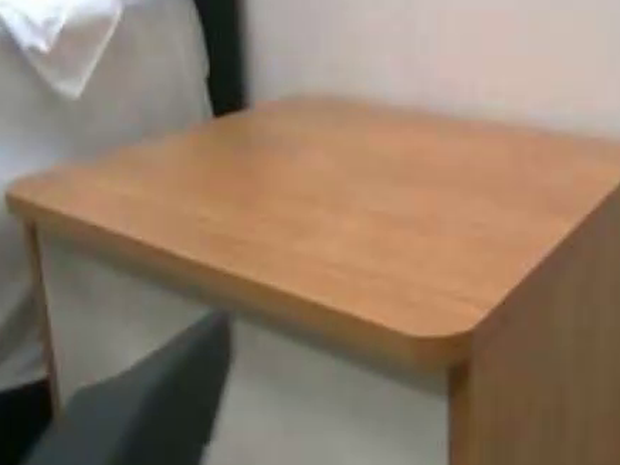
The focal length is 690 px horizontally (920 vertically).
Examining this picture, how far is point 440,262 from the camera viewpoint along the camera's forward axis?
0.39 metres

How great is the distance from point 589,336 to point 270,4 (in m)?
0.48

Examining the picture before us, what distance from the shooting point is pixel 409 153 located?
570 mm

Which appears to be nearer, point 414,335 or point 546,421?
point 414,335

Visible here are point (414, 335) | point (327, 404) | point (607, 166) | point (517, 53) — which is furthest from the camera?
point (517, 53)

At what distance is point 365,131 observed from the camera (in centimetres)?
63.8

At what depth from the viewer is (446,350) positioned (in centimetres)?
32.0

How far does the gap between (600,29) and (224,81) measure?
432 millimetres

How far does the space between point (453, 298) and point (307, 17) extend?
0.47 metres

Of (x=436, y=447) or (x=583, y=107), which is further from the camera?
(x=583, y=107)

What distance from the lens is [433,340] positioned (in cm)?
31.9

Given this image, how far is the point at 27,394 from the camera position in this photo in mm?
663

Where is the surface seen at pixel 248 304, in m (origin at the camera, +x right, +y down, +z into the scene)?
(-0.033, 0.031, 0.415)

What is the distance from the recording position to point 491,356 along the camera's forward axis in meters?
0.34

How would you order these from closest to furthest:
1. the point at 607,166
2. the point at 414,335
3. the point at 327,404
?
the point at 414,335 → the point at 327,404 → the point at 607,166

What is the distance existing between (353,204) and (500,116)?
0.756ft

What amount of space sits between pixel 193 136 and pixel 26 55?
0.476 ft

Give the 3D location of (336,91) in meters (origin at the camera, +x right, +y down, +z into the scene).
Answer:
(0.034, -0.116, 0.765)

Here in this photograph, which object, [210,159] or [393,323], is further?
[210,159]

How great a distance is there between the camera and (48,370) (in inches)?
23.68

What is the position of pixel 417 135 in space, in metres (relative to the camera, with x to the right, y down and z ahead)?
(0.100, -0.066, 0.619)

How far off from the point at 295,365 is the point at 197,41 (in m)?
0.47

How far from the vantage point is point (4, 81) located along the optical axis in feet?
2.09
